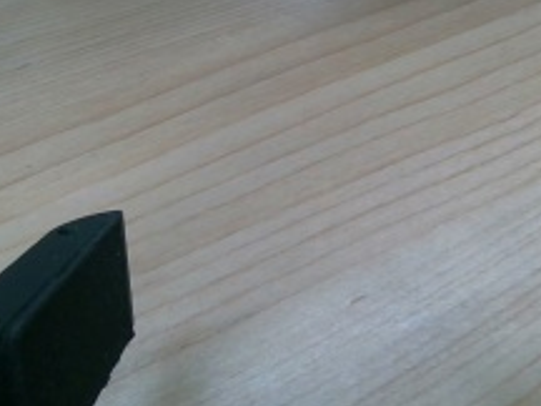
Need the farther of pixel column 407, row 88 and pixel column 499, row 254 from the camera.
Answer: pixel column 407, row 88
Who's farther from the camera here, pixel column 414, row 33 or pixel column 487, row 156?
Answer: pixel column 414, row 33
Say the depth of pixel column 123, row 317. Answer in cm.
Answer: 9.2
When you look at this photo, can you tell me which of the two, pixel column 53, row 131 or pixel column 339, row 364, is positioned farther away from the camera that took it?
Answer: pixel column 53, row 131
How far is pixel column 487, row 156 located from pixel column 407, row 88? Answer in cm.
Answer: 3.1
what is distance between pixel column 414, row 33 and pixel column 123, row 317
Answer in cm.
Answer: 12.6
